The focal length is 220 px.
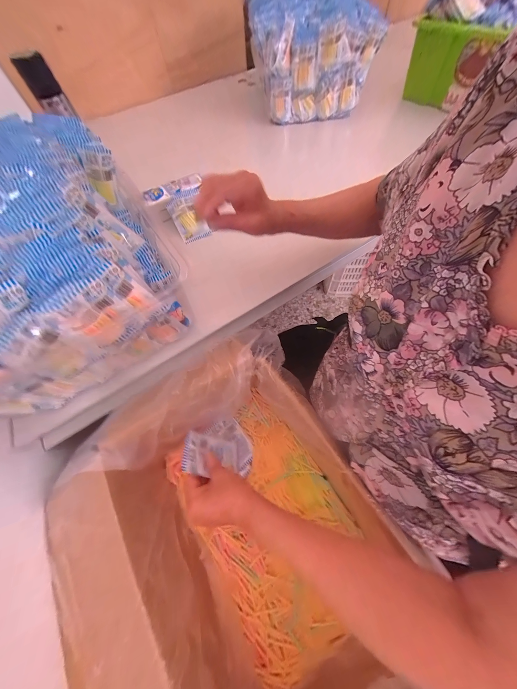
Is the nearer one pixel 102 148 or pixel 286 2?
pixel 102 148

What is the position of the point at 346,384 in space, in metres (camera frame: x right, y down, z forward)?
(0.121, 0.055, 0.300)

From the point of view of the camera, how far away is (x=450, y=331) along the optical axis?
174mm

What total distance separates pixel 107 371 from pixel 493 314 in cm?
43.2

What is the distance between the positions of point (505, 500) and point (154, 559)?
1.186 feet

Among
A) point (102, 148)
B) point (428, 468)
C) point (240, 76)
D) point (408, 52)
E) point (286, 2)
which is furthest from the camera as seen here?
point (408, 52)

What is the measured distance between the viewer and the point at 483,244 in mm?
147

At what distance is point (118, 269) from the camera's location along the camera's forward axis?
8.85 inches

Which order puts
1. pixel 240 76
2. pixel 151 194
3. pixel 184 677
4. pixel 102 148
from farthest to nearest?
pixel 240 76
pixel 151 194
pixel 102 148
pixel 184 677

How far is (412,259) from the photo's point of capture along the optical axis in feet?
0.666

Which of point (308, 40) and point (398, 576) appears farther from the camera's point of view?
point (308, 40)

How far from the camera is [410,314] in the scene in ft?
0.688

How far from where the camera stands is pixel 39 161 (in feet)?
0.920

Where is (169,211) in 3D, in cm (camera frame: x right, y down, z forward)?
(-20.6, -30.8, 50.5)

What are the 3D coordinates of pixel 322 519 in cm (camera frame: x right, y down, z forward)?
(11.2, 30.9, 38.5)

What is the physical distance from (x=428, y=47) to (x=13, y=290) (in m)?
1.206

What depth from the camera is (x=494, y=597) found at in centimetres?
15.7

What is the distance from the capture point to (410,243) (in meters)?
0.205

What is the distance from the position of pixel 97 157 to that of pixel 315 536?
589mm

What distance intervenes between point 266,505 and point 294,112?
1.057 meters

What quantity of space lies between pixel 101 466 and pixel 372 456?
13.12 inches

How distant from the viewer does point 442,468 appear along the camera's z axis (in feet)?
0.572

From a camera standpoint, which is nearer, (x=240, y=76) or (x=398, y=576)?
(x=398, y=576)
